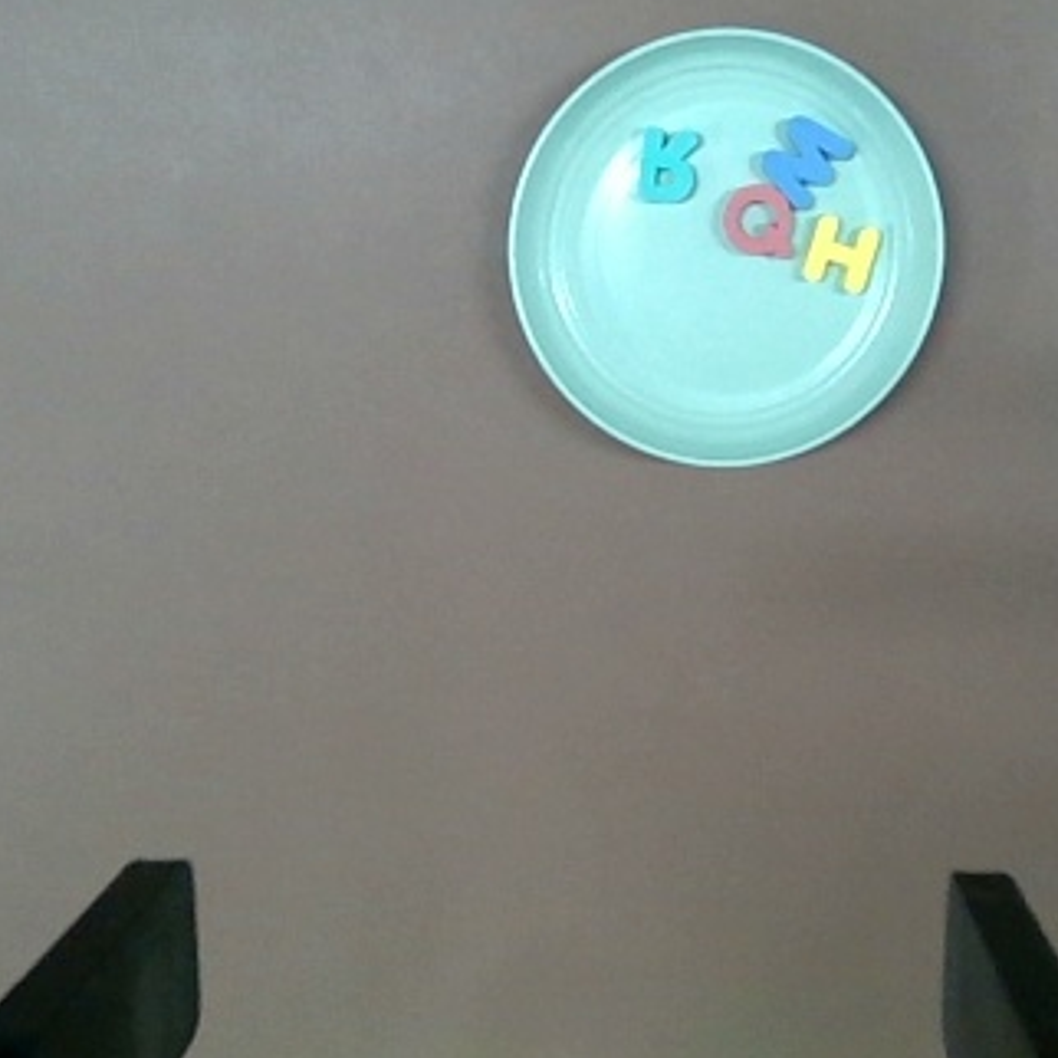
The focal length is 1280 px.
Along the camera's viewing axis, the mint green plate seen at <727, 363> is 24 inches out.
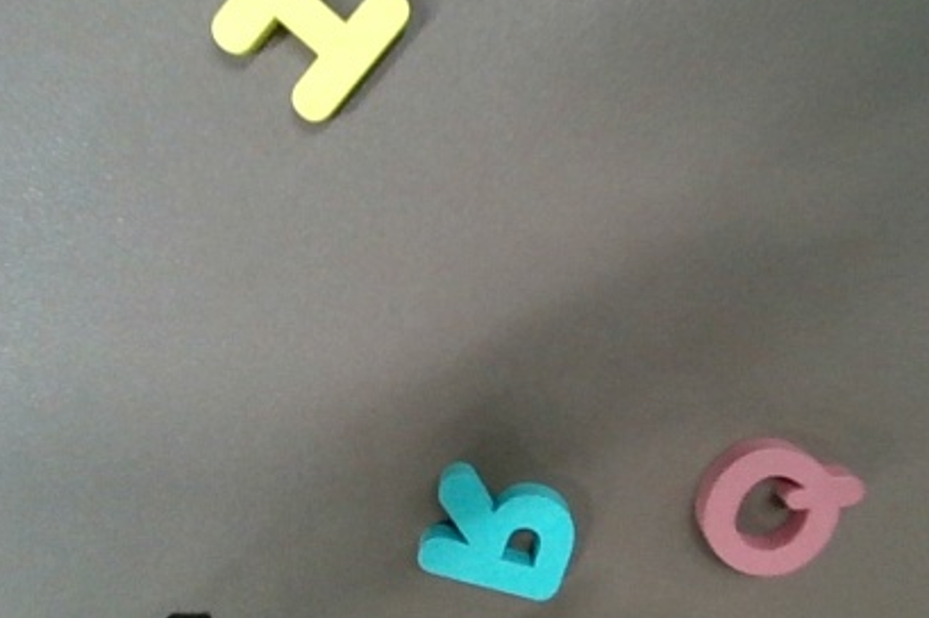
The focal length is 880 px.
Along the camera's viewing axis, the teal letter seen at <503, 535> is 8 inches out.
